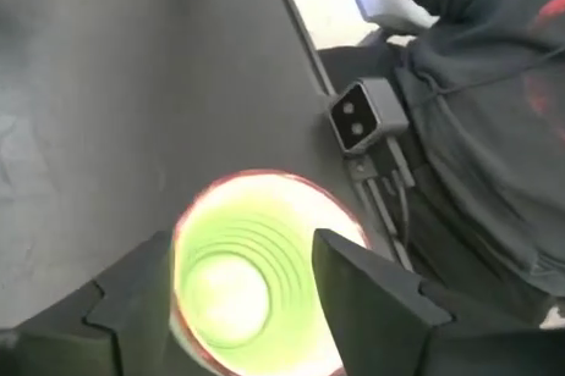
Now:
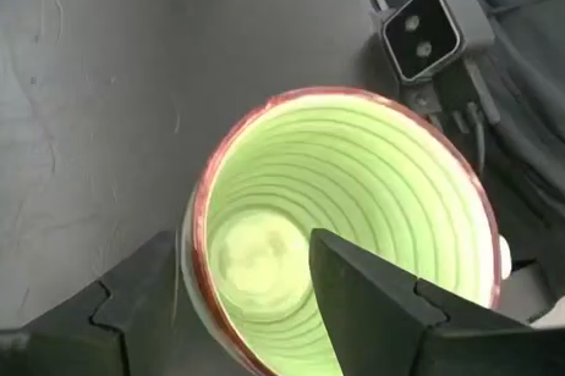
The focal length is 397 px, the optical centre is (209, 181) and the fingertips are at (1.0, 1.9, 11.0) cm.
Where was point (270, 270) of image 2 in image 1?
[236, 304]
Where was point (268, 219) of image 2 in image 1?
[234, 262]
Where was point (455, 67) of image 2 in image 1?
[381, 143]
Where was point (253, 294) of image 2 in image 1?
[222, 324]
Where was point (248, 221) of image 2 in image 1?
[218, 263]
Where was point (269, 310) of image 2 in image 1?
[235, 337]
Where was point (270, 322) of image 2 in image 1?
[236, 347]
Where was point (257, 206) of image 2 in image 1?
[224, 253]
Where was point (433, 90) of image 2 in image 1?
[369, 159]
